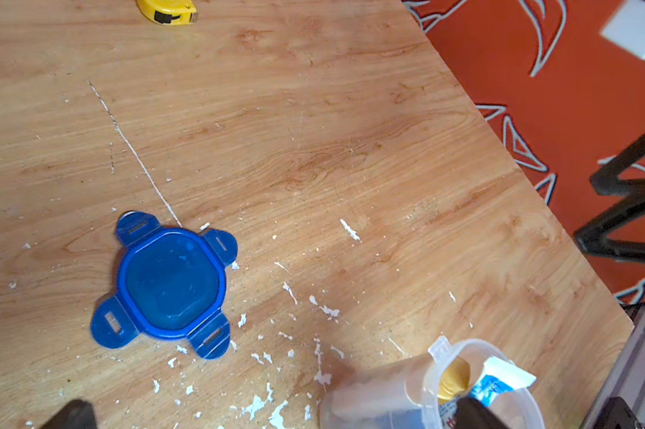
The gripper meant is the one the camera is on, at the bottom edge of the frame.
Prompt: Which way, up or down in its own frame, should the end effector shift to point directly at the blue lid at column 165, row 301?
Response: Down

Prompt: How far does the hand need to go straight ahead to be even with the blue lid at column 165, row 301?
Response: Approximately 17.1 centimetres

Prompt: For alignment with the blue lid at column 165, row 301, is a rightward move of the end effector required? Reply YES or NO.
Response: NO

